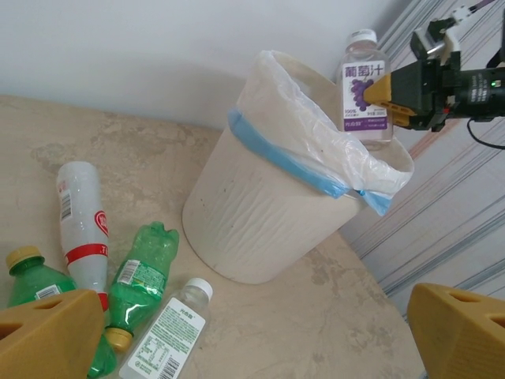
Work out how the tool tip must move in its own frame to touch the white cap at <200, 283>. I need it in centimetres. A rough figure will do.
Left: 7 cm / down: 23 cm / forward: 25 cm
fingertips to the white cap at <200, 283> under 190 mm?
No
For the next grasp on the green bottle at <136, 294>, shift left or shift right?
Left
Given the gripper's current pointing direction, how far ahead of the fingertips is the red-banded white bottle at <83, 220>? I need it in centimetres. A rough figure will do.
25 cm
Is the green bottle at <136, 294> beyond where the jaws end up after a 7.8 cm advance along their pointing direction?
Yes
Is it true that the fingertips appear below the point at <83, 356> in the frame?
No
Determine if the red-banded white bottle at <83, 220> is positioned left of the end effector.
Yes
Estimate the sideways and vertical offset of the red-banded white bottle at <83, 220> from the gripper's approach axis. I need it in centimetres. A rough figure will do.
Left: 21 cm / down: 13 cm
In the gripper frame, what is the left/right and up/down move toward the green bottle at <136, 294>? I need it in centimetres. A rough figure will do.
Left: 13 cm / down: 19 cm
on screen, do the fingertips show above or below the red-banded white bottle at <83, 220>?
Below
